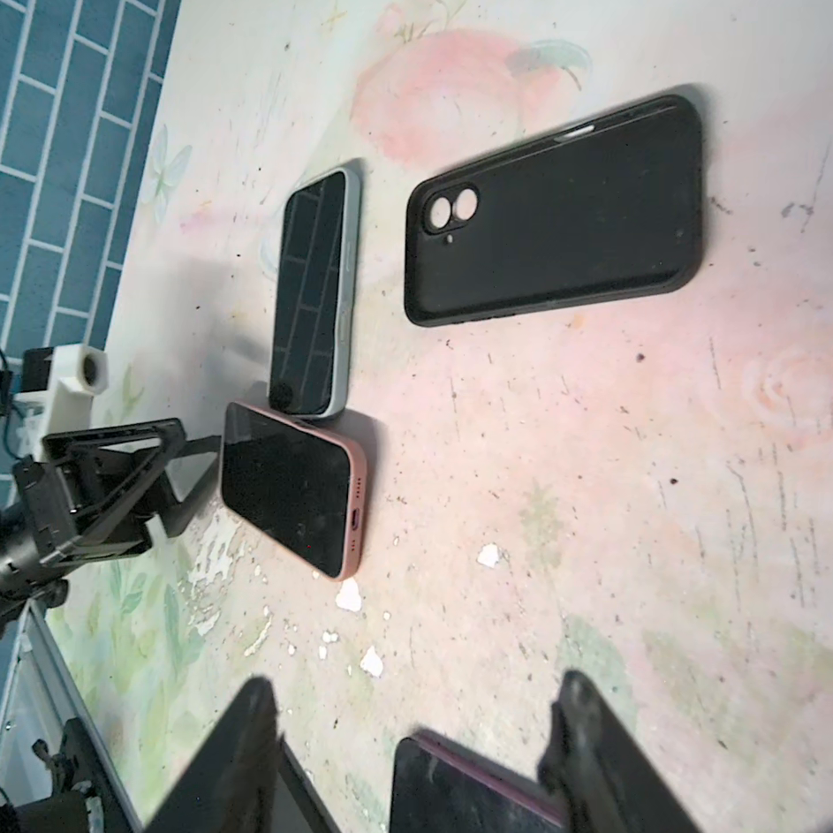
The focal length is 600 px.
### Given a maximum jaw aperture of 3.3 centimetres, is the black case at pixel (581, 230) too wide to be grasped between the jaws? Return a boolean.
True

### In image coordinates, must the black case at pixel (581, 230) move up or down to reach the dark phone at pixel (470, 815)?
Down

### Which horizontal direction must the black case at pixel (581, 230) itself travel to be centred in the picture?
Left

